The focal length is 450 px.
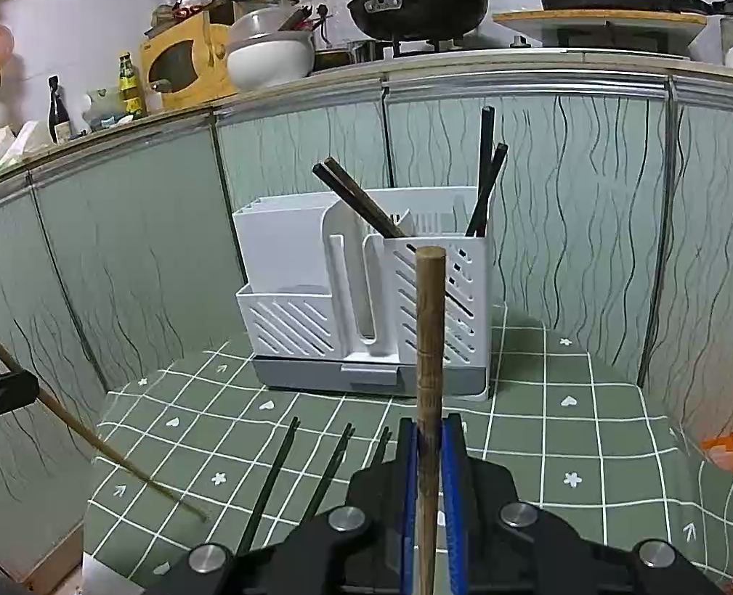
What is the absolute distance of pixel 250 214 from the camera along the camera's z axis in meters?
0.406

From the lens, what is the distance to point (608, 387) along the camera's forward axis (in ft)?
1.254

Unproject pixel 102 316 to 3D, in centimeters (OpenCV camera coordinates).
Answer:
(-52.9, 3.0, 78.0)

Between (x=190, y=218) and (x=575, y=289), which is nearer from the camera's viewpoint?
(x=575, y=289)

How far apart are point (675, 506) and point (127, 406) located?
0.554 meters

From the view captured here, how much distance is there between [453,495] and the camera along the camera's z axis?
8.6cm

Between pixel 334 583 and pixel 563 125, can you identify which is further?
pixel 563 125

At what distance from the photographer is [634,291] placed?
592 mm

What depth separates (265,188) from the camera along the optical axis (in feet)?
3.045

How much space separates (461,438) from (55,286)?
839 mm

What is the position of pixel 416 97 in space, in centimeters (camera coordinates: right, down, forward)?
(7.2, -32.1, 66.2)

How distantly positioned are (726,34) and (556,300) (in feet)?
1.860

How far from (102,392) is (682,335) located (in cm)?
105.8

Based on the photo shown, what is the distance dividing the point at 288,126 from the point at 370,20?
311 millimetres

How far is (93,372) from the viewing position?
766 mm

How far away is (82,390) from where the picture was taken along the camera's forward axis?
2.444ft

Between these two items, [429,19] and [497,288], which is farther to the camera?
[429,19]

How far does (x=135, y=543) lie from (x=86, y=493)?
63.7 centimetres

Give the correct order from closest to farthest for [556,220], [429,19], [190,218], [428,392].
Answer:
[428,392] → [556,220] → [429,19] → [190,218]

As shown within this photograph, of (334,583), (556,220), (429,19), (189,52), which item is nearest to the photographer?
(334,583)

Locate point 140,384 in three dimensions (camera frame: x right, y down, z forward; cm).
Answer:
(-28.4, 10.3, 49.8)

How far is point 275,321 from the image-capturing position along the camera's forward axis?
0.424 m

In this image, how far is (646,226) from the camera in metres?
0.543
